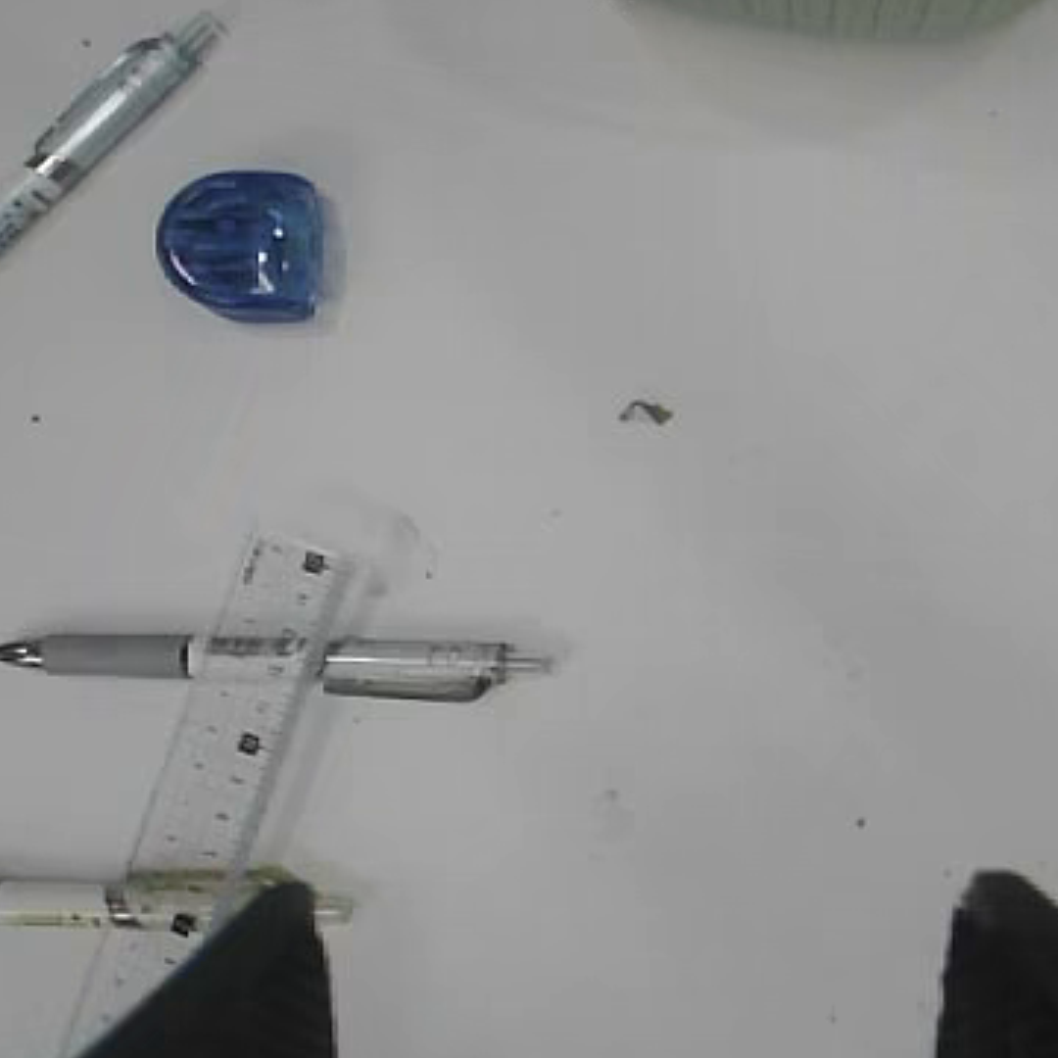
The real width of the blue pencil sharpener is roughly 42 millimetres.
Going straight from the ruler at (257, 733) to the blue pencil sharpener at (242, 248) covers 126 millimetres.
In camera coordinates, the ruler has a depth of 377 millimetres.
